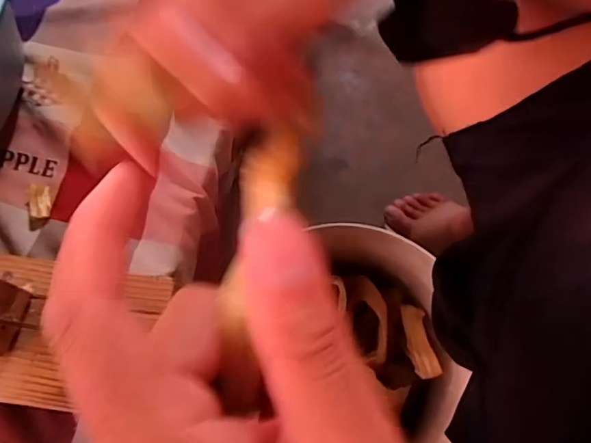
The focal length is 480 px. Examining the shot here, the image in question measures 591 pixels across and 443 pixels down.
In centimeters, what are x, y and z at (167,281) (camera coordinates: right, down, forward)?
(-8.3, 3.9, 31.2)

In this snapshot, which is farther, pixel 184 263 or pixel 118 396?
pixel 184 263

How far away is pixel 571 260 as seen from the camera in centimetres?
33.4

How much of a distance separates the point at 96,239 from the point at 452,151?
0.336 meters

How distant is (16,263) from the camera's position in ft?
1.009

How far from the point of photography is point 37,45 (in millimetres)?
410

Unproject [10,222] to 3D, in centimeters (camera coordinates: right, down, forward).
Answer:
(-20.8, 0.1, 35.0)

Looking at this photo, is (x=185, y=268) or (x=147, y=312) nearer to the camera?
(x=147, y=312)

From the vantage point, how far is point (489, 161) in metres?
0.367

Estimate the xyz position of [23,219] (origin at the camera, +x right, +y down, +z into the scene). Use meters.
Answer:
(-0.200, -0.002, 0.352)

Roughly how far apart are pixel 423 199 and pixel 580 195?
1.359 feet

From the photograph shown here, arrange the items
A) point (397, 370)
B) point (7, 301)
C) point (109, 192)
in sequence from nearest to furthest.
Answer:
point (109, 192)
point (7, 301)
point (397, 370)

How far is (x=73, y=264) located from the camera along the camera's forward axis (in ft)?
0.370

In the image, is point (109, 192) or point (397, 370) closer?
point (109, 192)

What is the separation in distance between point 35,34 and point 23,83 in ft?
0.185

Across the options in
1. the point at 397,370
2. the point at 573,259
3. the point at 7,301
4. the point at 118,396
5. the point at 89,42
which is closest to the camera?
the point at 118,396

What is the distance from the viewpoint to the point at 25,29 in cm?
40.9

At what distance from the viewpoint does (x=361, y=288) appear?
1.815 ft

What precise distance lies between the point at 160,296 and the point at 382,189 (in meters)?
0.531

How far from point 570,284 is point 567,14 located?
0.178m

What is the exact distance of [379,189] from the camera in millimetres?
775

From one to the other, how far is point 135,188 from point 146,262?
22.6 cm

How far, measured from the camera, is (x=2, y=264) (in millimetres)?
308
